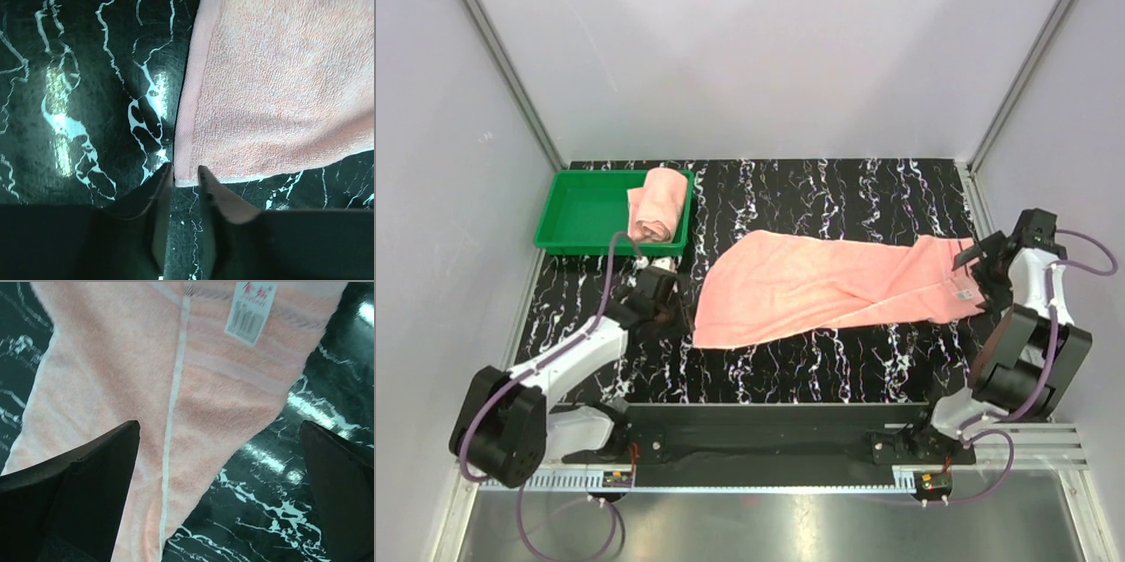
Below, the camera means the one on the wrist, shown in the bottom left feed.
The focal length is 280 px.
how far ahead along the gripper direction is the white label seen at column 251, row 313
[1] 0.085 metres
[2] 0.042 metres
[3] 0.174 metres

1

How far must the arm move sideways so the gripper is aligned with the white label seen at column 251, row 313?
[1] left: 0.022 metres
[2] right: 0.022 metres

2

